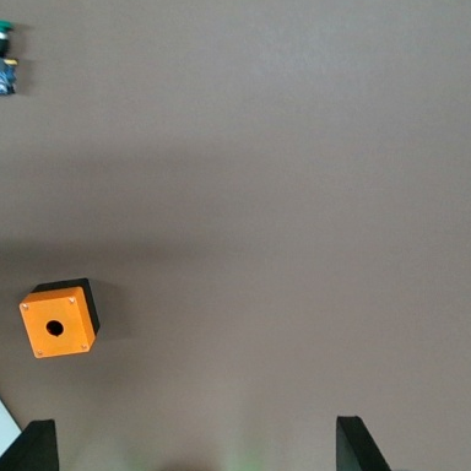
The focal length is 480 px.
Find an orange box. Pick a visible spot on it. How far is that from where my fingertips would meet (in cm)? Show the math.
Where the fingertips would meet: at (197, 426), depth ≈ 16.4 cm
Orange box: at (58, 312), depth ≈ 58.3 cm
Forward = object depth − fingertip depth = 58.3 − 16.4 = 41.9 cm
Right of the fingertips ≈ -19.9 cm
Down from the fingertips ≈ 1.3 cm
Straight-line distance = √(forward² + right² + down²) = √(41.9² + (-19.9)² + 1.3²) = 46.4 cm
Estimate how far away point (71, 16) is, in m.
0.53
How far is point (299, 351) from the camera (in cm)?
67.8
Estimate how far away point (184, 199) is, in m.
0.60
